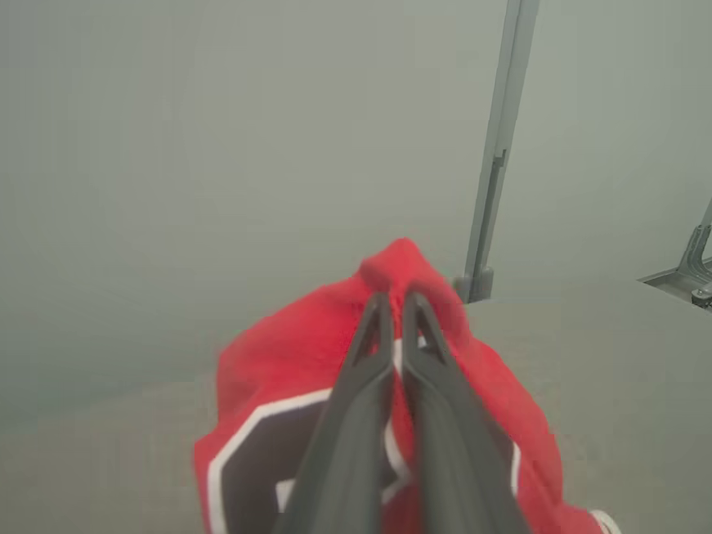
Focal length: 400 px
Which is further off, point (61,27) or point (635,219)? Answer: point (635,219)
Please report the distance between the lens and point (310,168). Answer: 59.9 cm
Of point (366,30) and point (127,441), which one is farther from the camera? Answer: point (366,30)
